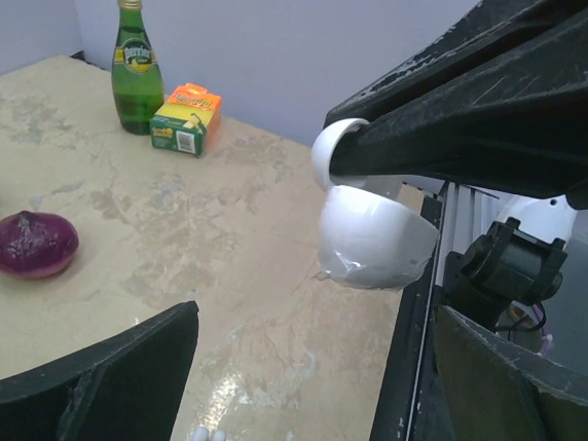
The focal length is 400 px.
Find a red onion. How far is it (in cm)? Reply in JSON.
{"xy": [39, 243], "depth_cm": 37.9}
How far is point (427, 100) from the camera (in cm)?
10.4
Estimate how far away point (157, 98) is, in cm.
58.8
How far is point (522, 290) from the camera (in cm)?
39.3
